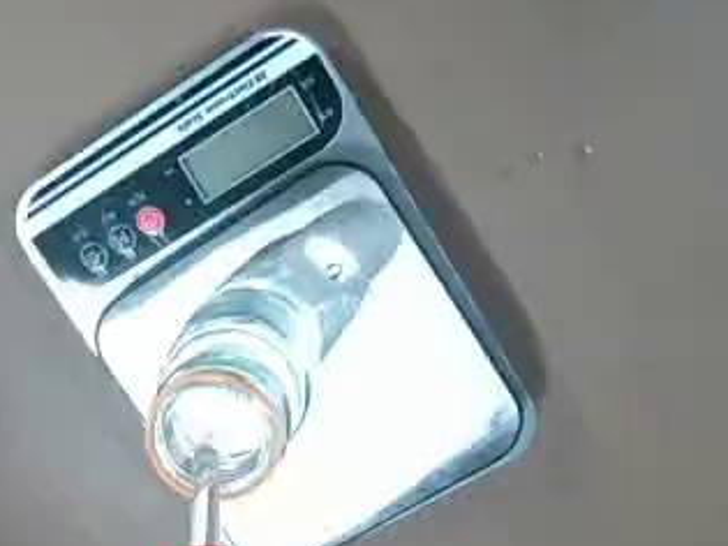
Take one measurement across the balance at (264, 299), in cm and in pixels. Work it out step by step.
Real span ≈ 20.4 cm
Edges: (148, 104), (396, 519)
Span in pixels = √((396 − 148)² + (519 − 104)²) = 483 px
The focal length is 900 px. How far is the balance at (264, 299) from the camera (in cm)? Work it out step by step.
Depth = focal length × real span / span in pixels = 900 × 20.4 / 483 = 38.0 cm
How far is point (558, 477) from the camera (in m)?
0.401
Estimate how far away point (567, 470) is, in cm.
40.0
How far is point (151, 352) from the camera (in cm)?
37.6
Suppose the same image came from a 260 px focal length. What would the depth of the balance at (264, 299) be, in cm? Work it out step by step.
Depth = focal length × real span / span in pixels = 260 × 20.4 / 483 = 11.0 cm
